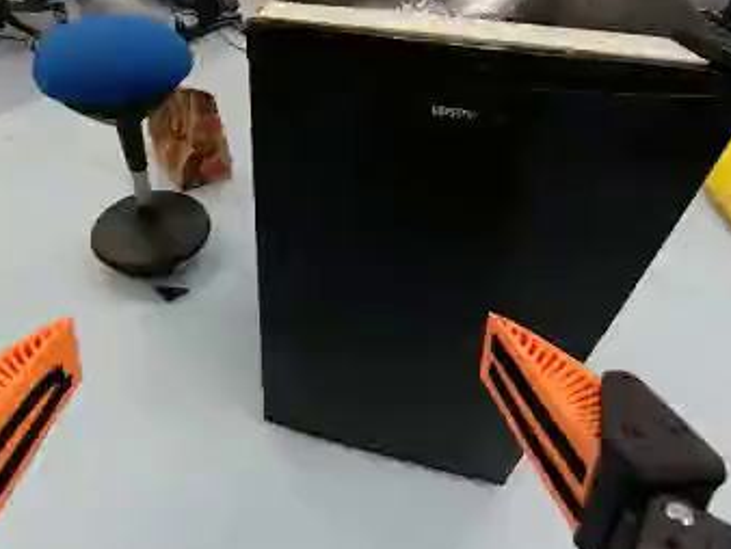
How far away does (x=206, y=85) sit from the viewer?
78.30 inches

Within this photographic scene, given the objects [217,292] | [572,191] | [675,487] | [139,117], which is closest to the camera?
[675,487]

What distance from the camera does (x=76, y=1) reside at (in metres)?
2.663

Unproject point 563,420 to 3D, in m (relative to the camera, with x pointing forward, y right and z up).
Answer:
(0.145, 0.048, -0.036)

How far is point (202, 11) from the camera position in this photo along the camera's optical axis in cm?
220.6

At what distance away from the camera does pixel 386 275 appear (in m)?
0.697

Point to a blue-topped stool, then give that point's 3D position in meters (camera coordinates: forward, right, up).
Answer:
(111, 68), at (0.833, -0.454, 0.369)

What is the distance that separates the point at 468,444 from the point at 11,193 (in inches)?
56.74

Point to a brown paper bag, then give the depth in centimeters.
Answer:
(191, 137), 137.2 centimeters

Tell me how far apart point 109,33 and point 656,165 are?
0.878 meters

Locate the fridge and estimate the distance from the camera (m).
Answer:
[459, 195], 0.589 m

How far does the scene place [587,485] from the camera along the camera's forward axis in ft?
0.446

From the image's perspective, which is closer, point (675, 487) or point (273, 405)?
point (675, 487)

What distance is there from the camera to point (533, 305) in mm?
694

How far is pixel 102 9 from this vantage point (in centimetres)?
256.8

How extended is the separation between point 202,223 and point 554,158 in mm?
964

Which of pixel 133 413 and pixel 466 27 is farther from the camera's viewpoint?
pixel 133 413

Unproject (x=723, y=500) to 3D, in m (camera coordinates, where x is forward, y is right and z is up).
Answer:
(1.060, 0.614, -0.389)

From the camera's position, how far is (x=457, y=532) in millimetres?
969

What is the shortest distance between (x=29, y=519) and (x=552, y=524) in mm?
906
